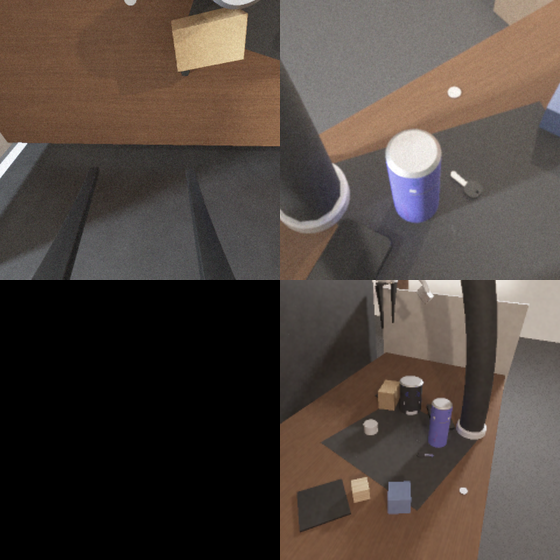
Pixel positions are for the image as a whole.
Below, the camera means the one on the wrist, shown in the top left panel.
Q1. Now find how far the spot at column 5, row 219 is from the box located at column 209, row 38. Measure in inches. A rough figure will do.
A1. roughly 20 in

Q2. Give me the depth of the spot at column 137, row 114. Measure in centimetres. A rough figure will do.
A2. roughly 40 cm

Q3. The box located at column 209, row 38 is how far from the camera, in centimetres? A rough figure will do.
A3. roughly 24 cm

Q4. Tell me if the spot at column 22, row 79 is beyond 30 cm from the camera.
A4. yes

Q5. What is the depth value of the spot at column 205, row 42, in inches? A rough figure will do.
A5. roughly 9 in

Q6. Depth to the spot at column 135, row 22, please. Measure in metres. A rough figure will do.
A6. roughly 0.29 m

